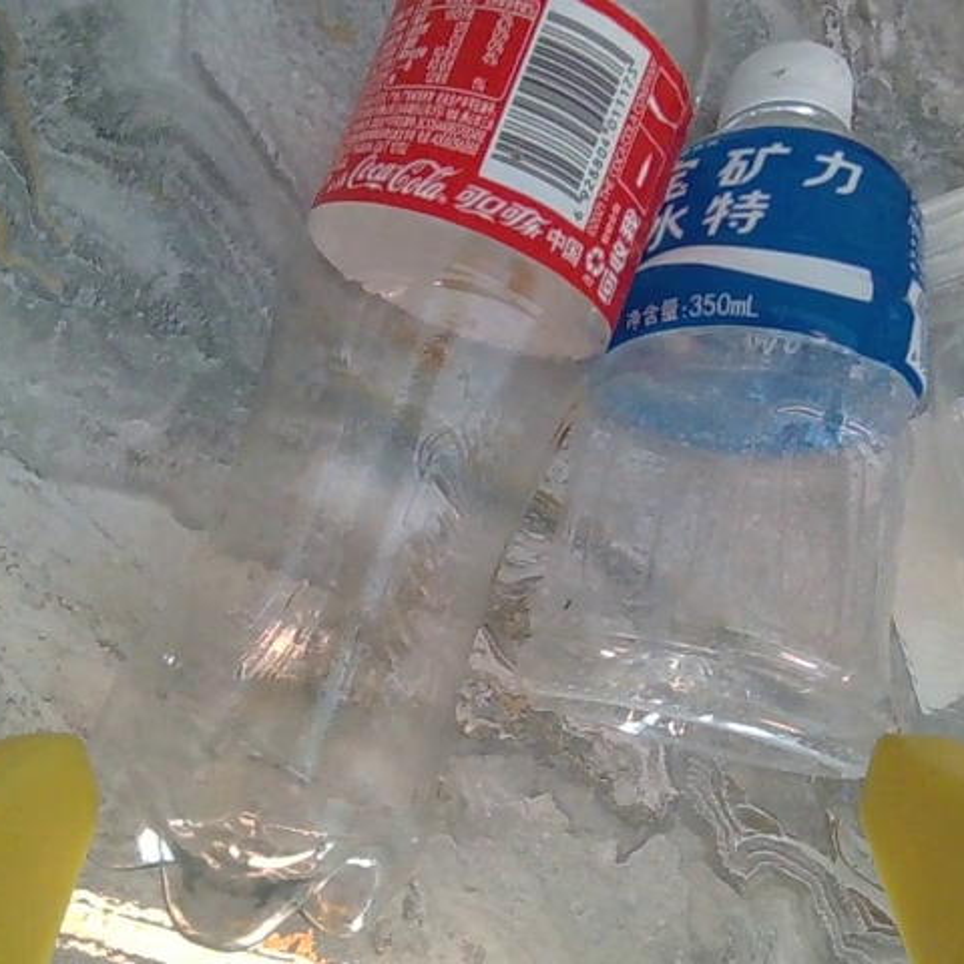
If the robot visits the red-label bottle @ column 416, row 402 first and then the blue-label bottle @ column 758, row 402, which way does it travel between them, right or left?
right
In a frame centered on the red-label bottle @ column 416, row 402 with image x pointing right, is the x coordinate of the blue-label bottle @ column 758, row 402 positive or negative?
positive
